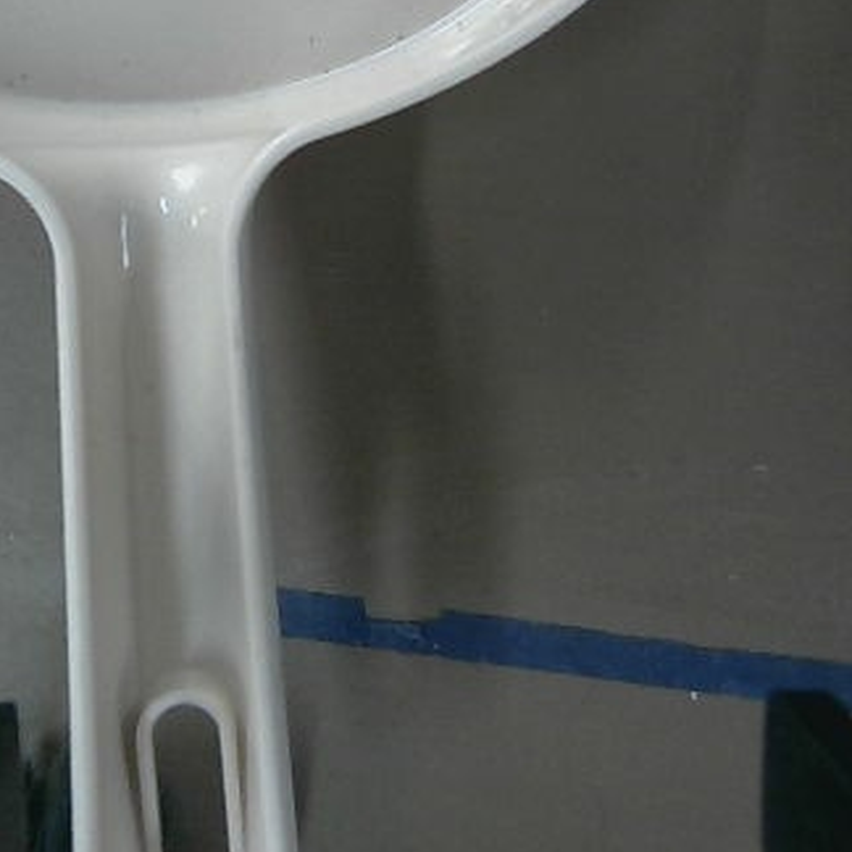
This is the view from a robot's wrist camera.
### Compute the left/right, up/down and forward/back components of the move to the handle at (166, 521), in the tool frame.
left 3.0 centimeters, up 2.0 centimeters, forward 2.3 centimeters

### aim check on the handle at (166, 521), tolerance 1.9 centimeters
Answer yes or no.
no

